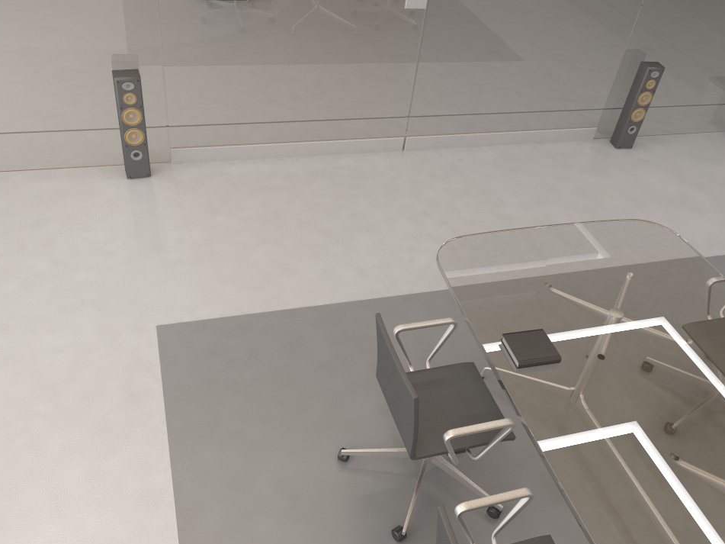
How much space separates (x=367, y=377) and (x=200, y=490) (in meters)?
0.98

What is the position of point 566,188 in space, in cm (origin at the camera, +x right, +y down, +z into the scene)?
(152, -62, 501)

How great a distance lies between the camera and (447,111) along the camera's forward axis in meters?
5.06

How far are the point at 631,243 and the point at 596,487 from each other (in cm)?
148

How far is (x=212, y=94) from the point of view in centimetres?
445

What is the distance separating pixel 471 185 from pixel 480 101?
2.29 feet

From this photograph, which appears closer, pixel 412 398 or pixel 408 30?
pixel 412 398

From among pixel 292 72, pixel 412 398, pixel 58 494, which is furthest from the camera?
pixel 292 72

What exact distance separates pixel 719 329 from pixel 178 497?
236cm

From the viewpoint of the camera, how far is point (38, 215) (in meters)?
4.08

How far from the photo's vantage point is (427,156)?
514cm

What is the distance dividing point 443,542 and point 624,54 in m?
4.43

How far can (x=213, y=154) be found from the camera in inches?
186

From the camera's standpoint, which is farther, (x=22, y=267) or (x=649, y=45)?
(x=649, y=45)

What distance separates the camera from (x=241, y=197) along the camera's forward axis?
14.6ft

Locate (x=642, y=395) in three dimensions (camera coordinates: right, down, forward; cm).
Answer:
(104, 46, 251)

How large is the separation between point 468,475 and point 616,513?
0.96 m

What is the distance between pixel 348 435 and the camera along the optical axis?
10.2 ft

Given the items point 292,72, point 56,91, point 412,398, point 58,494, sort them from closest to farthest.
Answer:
point 412,398 < point 58,494 < point 56,91 < point 292,72

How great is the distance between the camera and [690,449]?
2341 millimetres

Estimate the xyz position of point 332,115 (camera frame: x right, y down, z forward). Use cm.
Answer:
(-21, -111, 480)

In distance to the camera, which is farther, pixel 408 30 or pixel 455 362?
pixel 408 30

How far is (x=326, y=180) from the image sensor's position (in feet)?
15.5
